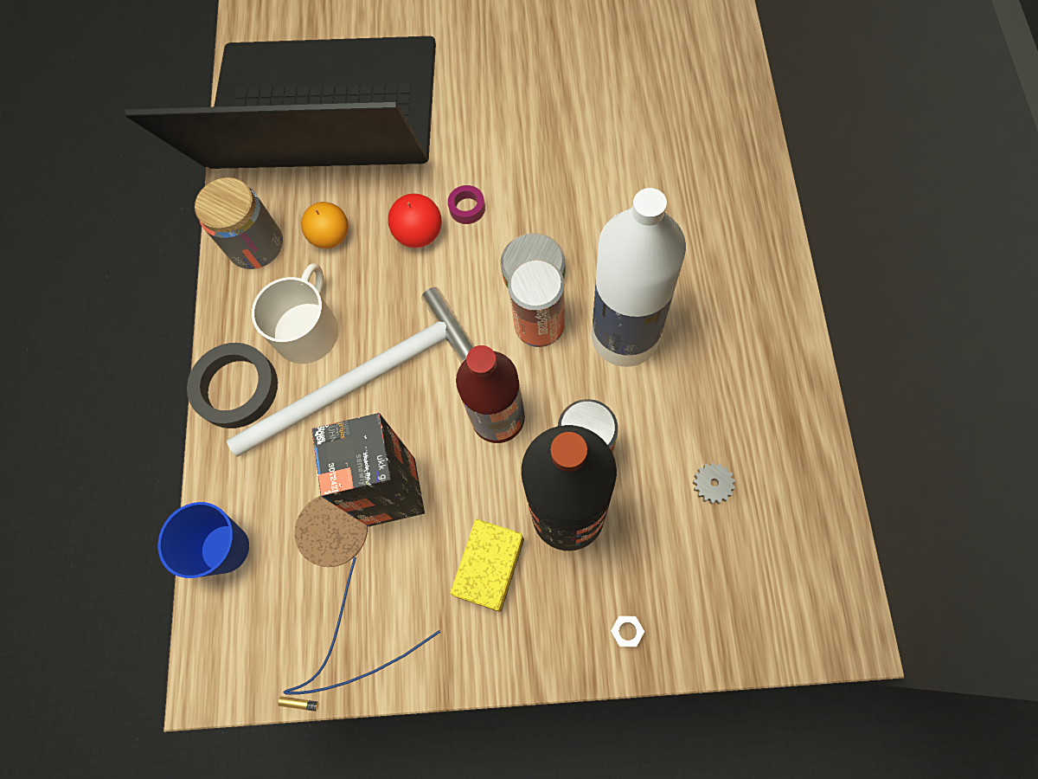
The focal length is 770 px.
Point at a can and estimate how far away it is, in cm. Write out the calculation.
Position in the image: (537, 302)
Endpoints: (510, 304), (564, 302)
Size in the image = sqrt((564 - 510)^2 + (304 - 302)^2) = 54 px
True size: about 6.2 cm
Distance from the camera = focal length * true size / size in the image = 770 * 6.2 / 54 = 88.4 cm
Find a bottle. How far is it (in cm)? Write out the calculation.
Position in the image: (636, 280)
Endpoints: (597, 265), (673, 288)
Size in the image = sqrt((673 - 597)^2 + (288 - 265)^2) = 79 px
True size: about 8.2 cm
Distance from the camera = focal length * true size / size in the image = 770 * 8.2 / 79 = 79.9 cm
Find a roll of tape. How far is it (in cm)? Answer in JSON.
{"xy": [461, 196], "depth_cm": 106.8}
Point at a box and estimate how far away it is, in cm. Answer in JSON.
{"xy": [367, 470], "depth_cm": 75.7}
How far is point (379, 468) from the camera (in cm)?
75.7
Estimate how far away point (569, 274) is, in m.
1.029
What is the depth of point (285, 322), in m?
1.027
